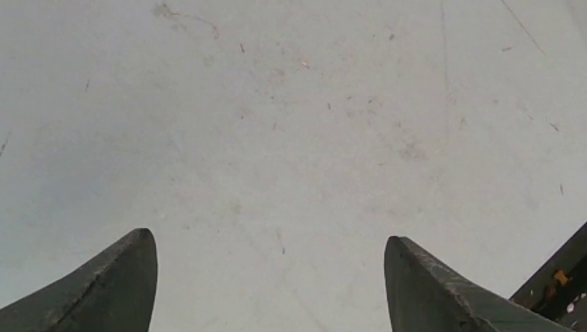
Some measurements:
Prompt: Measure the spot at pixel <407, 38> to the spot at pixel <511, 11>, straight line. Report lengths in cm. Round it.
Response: Close to 7 cm.

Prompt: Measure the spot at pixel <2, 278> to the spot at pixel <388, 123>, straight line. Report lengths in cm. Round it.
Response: Close to 24 cm.

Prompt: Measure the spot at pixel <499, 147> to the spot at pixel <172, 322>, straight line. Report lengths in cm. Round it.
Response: Close to 22 cm.

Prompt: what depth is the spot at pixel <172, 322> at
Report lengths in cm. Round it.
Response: 32 cm, roughly.

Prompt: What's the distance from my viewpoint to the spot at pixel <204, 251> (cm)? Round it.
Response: 33 cm.

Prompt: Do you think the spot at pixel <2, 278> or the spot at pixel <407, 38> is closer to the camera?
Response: The spot at pixel <2, 278> sits closer.

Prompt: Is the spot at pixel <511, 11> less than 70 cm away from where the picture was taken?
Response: yep

